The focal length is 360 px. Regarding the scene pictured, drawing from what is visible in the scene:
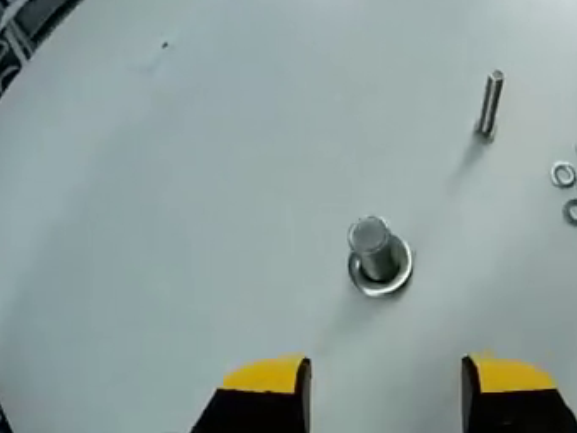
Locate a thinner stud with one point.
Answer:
(489, 102)

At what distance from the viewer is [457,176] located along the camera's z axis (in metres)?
0.215

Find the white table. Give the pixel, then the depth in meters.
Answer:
[241, 95], 0.311 meters

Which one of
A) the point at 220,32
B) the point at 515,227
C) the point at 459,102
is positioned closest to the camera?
the point at 515,227

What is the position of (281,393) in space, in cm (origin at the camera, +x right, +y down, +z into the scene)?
(-0.4, 4.6, 8.6)

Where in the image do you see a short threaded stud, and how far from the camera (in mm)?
[373, 244], 151 mm

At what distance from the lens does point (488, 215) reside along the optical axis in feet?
0.651

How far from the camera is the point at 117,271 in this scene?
0.936ft

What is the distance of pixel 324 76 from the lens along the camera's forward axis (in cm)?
28.7

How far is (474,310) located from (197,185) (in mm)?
224

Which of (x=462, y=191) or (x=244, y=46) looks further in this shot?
(x=244, y=46)

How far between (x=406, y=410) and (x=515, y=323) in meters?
0.081

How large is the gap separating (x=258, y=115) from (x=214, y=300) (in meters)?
0.152

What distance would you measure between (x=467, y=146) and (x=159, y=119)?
28.7 cm

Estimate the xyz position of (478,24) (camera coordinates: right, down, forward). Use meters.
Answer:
(0.163, -0.177, 0.259)

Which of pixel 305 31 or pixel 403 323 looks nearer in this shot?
pixel 403 323

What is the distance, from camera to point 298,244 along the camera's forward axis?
236 millimetres

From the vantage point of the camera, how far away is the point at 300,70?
29.9 centimetres

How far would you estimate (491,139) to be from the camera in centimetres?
21.5

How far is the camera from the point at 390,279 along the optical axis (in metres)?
0.191
